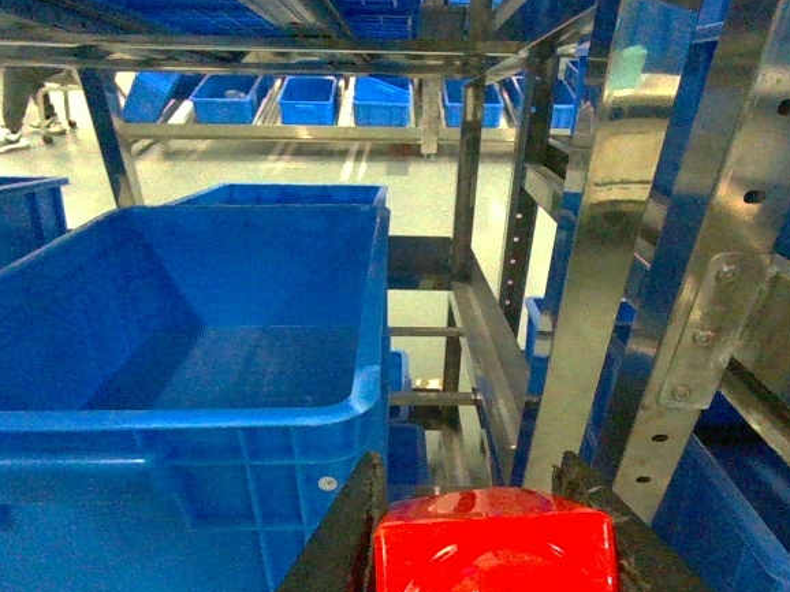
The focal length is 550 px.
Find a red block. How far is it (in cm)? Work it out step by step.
Location: (494, 579)
Edges: (375, 570), (617, 570)
Apparent span = 617 - 375 = 242 px
Physical span: about 3.1 cm
Depth = focal length * physical span / apparent span = 550 * 3.1 / 242 = 7.0 cm
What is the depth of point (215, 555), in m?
0.320
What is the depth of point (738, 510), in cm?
47.1
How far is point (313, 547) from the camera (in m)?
0.073
